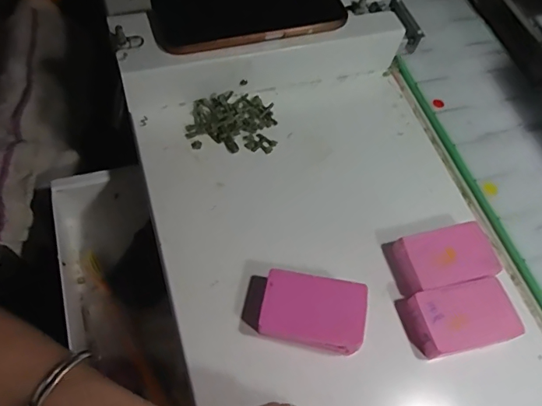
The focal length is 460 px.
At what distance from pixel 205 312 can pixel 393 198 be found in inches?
7.06

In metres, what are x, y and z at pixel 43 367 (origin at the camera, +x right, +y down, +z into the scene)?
(-0.135, 0.098, 0.263)

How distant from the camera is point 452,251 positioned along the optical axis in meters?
0.346

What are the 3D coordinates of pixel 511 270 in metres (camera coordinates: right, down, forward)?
(0.186, 0.053, 0.367)

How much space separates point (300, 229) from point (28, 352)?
8.10 inches

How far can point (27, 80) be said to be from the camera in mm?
473

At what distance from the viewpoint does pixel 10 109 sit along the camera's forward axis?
46.1cm

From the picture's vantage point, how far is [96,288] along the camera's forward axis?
1.398ft

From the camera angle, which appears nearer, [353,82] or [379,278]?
[379,278]

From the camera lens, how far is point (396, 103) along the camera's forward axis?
44.7 centimetres

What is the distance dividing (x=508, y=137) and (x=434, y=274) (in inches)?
6.96

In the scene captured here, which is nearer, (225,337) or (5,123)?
(225,337)

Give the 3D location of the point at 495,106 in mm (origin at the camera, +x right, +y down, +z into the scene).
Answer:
(211, -89, 452)

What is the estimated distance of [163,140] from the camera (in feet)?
1.284

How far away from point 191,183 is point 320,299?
0.470ft

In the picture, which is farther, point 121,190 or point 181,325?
point 121,190

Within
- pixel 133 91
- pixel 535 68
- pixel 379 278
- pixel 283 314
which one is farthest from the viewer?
pixel 535 68

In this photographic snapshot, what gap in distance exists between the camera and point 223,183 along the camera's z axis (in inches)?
14.89

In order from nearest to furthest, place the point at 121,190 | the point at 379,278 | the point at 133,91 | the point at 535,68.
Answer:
the point at 379,278 < the point at 133,91 < the point at 121,190 < the point at 535,68

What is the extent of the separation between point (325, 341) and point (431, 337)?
0.074m

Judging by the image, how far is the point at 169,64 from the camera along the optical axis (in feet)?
1.232

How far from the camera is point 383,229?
37.0 centimetres

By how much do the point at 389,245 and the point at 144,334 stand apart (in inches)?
8.86
